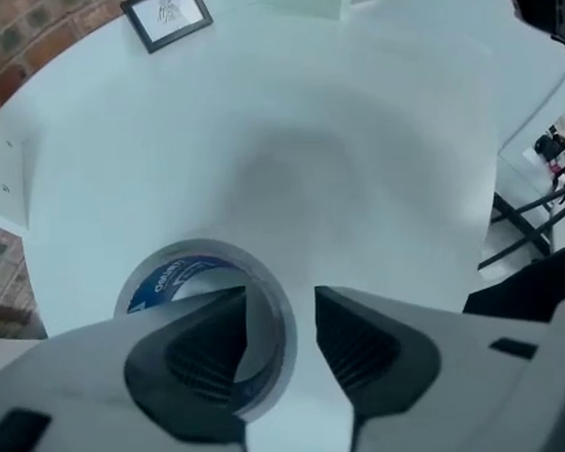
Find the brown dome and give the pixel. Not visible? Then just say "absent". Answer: absent
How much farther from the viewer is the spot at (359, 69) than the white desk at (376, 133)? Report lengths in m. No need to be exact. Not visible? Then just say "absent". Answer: 0.04
